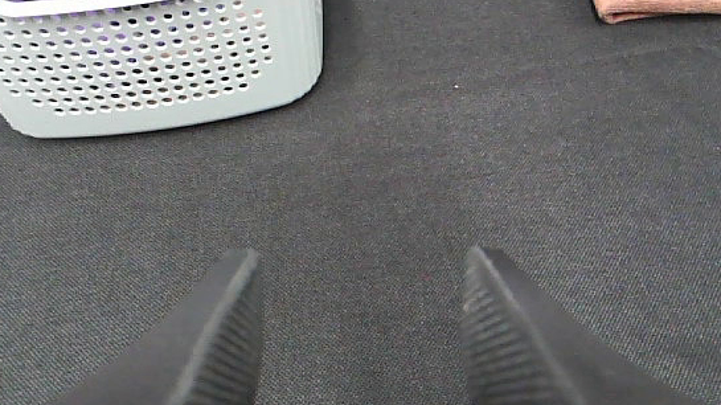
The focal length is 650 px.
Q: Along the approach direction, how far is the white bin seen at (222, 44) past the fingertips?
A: 29.6 cm
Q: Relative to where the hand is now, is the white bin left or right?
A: Left
